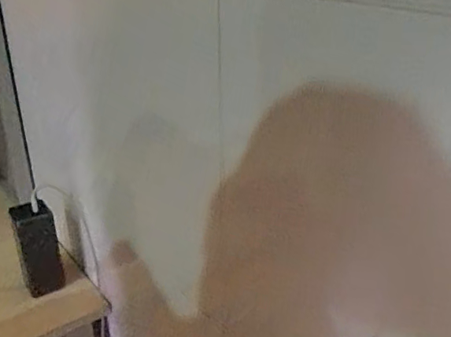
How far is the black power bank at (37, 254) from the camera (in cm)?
71.9
